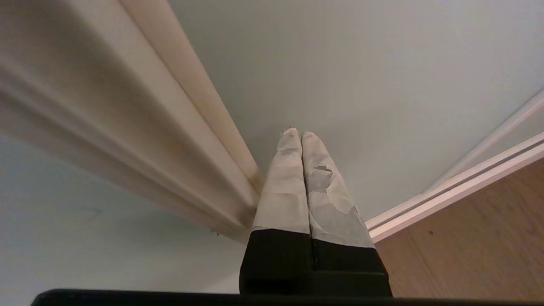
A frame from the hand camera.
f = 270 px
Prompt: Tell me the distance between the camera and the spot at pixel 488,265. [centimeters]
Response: 72.4 centimeters

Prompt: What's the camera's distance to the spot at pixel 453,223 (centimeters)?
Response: 79.2 centimeters

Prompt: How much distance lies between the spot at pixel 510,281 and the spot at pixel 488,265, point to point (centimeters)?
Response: 5.3 centimeters

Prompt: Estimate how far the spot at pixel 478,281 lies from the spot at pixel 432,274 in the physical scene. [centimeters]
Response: 10.7 centimeters

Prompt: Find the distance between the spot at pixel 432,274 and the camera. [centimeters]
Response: 74.1 centimeters

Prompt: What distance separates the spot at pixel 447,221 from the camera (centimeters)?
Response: 79.7 centimeters

